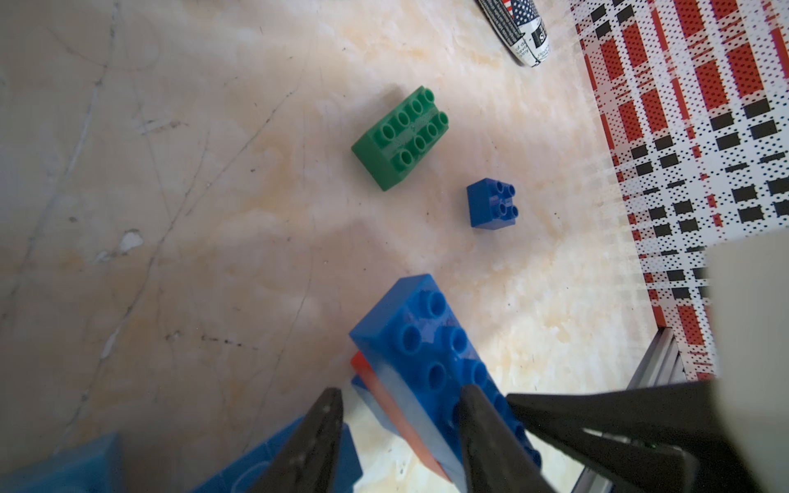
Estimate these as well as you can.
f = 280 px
need width of the green lego near (401, 137)
A rough figure will do. Tell me briefly.
About 0.03 m, judging by the image.

The green lego near (401, 137) — depth? A rough figure will do. Tell me briefly.
The camera is 0.16 m from the green lego near (401, 137).

How much distance separates the camera from the small blue lego near (491, 204)? A rough figure will do. Tell me briefly.
It's about 0.21 m away.

